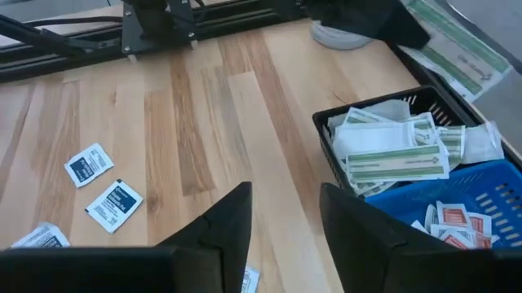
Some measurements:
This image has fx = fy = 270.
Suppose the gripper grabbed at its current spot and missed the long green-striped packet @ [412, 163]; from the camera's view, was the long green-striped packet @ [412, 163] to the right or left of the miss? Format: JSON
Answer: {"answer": "right"}
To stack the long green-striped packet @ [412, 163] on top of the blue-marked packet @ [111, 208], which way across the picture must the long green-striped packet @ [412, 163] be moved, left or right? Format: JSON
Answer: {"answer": "left"}
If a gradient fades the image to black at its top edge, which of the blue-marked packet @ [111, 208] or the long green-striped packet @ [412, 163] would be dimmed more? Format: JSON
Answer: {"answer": "the long green-striped packet"}
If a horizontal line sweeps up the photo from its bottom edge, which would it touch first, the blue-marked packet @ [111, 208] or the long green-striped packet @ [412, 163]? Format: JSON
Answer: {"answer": "the blue-marked packet"}
